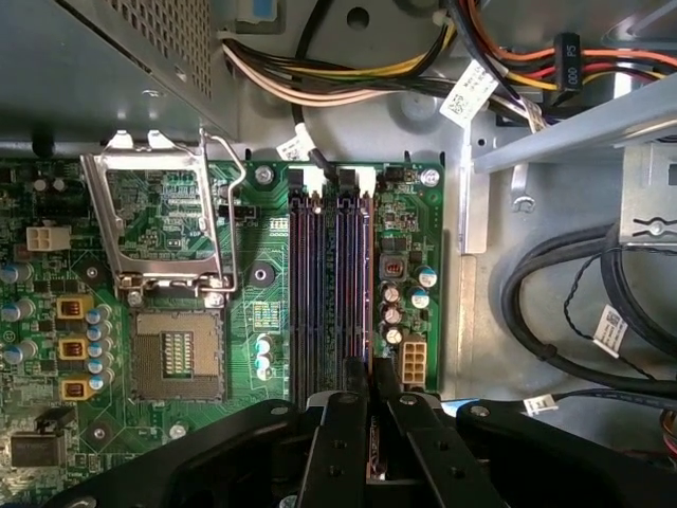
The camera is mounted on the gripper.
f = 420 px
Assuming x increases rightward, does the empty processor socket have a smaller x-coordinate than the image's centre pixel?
yes
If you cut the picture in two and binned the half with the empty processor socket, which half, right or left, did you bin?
left
